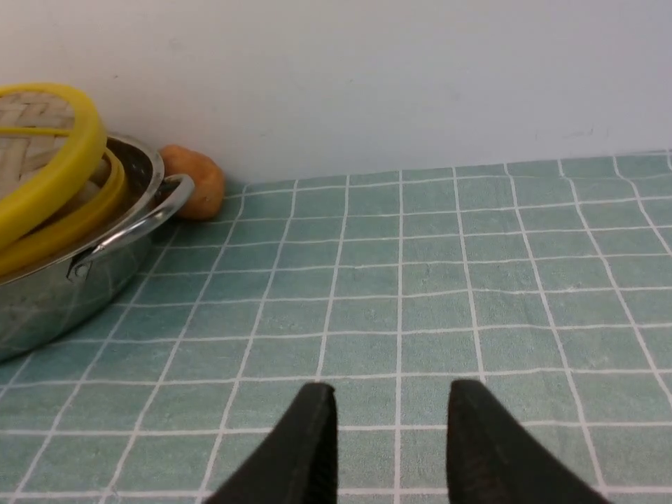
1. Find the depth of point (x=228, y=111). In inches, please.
20.0 inches
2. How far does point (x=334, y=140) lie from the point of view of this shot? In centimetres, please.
51.4 centimetres
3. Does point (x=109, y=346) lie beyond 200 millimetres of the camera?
yes
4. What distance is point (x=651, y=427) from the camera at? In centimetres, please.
27.7 centimetres
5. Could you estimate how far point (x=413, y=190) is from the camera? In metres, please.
0.494 metres
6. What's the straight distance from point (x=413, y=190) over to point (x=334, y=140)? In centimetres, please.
7.8 centimetres
